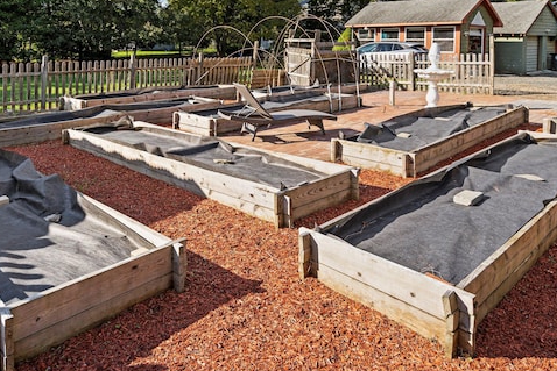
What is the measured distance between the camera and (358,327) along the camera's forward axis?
136 inches

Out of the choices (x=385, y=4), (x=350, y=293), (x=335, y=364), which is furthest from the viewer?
(x=385, y=4)

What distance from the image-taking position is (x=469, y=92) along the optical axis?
16.0 meters

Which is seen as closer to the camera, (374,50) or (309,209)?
(309,209)

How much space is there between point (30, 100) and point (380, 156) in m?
8.45

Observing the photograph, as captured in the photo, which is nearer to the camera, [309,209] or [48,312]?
[48,312]

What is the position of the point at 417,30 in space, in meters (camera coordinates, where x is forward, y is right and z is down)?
(28.75, 7.48, -8.33)

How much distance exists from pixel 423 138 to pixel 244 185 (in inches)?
150

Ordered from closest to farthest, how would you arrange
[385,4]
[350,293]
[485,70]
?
[350,293] → [485,70] → [385,4]

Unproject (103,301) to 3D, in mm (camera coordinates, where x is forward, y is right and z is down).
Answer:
(3426, -1136, 754)

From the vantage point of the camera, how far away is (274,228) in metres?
5.17

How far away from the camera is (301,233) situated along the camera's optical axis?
402cm

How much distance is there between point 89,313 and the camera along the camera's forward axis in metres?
3.34

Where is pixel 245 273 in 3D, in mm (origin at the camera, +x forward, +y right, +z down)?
(4265, -267, 710)

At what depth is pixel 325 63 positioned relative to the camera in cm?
1700

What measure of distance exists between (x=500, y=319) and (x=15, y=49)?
26314 millimetres

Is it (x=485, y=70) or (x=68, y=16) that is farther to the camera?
(x=68, y=16)

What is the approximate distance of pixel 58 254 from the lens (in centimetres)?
399

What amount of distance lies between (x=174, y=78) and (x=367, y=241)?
40.1ft

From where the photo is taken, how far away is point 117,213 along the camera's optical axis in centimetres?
449

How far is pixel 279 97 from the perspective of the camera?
42.4ft

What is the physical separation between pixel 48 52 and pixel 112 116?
1837 centimetres

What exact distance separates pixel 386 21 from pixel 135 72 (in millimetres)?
19108
